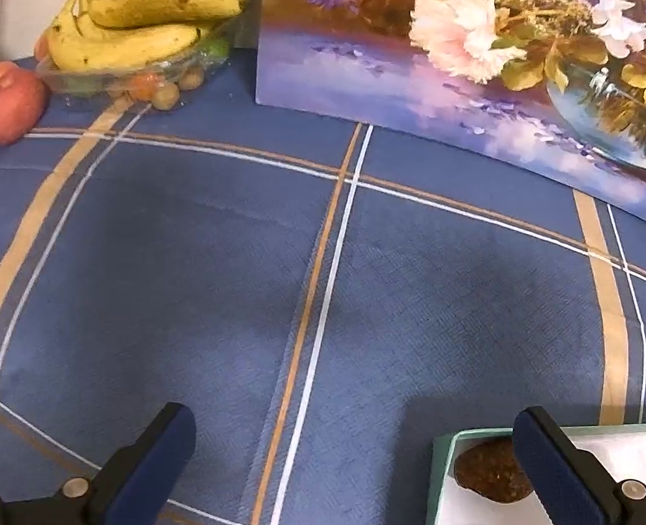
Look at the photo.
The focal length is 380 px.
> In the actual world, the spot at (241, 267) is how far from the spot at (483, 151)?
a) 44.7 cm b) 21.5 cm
b) 21.5 cm
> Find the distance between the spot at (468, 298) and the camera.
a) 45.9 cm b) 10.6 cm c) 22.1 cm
c) 22.1 cm
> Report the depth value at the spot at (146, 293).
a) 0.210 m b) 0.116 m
a) 0.210 m
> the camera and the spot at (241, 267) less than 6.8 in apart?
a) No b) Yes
a) No
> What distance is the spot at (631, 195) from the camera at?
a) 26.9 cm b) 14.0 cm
a) 26.9 cm
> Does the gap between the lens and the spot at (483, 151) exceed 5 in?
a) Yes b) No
a) Yes
